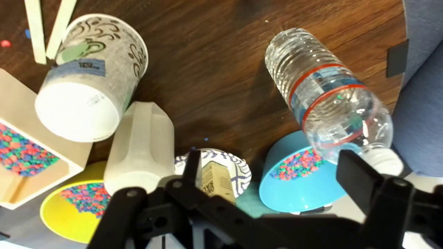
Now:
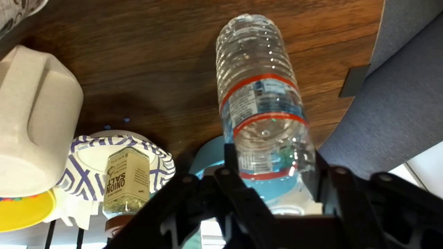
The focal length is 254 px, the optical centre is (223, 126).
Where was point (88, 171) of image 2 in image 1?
hidden
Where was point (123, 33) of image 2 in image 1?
[194, 75]
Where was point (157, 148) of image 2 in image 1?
[233, 156]
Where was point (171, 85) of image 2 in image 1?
[234, 104]
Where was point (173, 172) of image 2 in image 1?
[250, 175]
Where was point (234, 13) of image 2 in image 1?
[270, 37]
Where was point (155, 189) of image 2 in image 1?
[238, 193]
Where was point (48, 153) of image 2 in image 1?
[164, 168]
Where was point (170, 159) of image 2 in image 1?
[245, 164]
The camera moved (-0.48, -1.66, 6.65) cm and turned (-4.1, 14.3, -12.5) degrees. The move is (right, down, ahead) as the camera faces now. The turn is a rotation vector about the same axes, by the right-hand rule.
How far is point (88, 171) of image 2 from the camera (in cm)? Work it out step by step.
Match in image 1: hidden, so can't triangulate
Depth by eye ≈ 36.9 cm
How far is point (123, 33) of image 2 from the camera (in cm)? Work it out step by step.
Match in image 1: (194, 75)
Lens distortion: small
Without the rotation = (194, 75) rotated by (4.1, -14.3, 12.5) degrees = (141, 40)
Shift in x = 141 - 123 = 18 px
Pixels from centre = 141 - 223 = -82 px
Depth = (focal length * move right - pixels from centre * move ahead) / shift = (254 * (-0.48) - (-82) * 6.65) / 18 = (-121.92 - (-545.3)) / 18 = 423.38 / 18 = 23.5 cm
